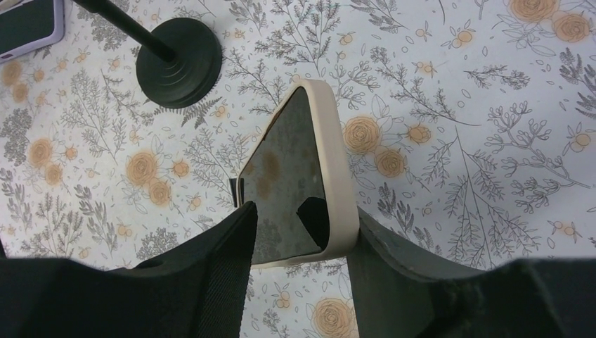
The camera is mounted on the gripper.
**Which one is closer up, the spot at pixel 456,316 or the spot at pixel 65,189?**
spot at pixel 456,316

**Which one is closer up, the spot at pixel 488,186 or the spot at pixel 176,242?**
spot at pixel 488,186

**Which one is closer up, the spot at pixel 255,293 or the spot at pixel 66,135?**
spot at pixel 255,293

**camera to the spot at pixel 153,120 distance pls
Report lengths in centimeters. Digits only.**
37.4

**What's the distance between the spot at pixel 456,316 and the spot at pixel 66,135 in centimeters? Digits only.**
50.1

